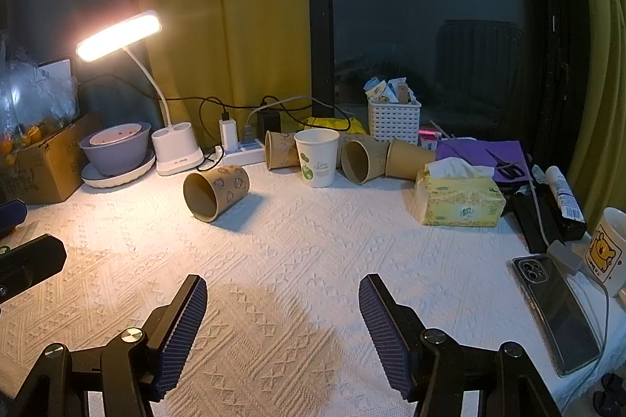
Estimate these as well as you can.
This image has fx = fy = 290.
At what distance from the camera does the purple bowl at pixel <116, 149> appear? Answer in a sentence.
It's about 47.8 cm away.
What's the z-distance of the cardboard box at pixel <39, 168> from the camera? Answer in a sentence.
I'd say 40.8 cm.
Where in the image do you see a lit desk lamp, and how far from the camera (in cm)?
<175, 149>, 56.6 cm
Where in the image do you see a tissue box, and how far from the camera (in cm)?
<457, 201>, 32.2 cm
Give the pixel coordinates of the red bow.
I don't see any red bow in this image.
